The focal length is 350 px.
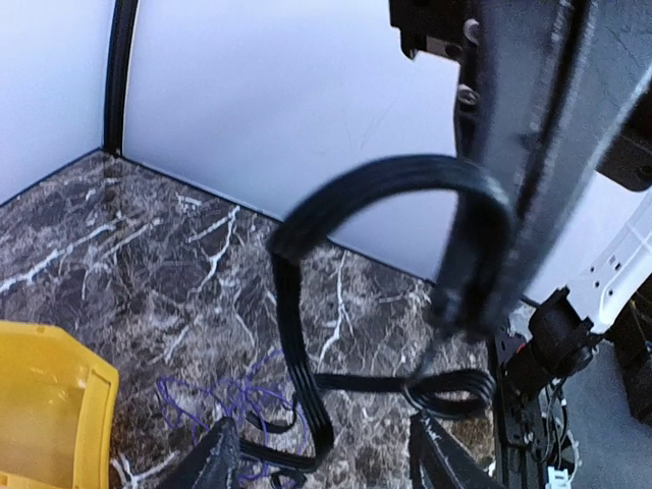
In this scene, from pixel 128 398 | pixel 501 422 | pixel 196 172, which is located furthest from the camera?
pixel 196 172

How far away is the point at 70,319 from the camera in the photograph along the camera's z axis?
11.21 inches

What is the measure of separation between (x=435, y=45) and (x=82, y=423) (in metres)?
0.293

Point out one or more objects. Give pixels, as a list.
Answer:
- thin purple cord (195,402)
- cable (293,337)

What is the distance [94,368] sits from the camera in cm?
21.7

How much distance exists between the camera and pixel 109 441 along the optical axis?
0.198 meters

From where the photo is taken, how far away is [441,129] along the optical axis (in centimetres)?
45.9

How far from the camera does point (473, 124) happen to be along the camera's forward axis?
3.09 inches

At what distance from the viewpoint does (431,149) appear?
0.476 meters

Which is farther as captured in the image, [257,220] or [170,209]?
[257,220]

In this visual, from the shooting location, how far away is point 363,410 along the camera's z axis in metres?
0.317

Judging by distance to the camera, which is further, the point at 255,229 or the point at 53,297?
the point at 255,229

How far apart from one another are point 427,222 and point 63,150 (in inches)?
24.67

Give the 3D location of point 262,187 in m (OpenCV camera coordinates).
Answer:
(-0.093, -0.098, 0.583)

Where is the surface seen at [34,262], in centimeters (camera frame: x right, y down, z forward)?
(-32.8, 1.9, 31.3)

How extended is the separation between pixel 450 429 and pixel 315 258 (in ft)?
0.917

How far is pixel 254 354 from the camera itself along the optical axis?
1.093ft

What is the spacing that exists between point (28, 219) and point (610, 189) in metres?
0.871
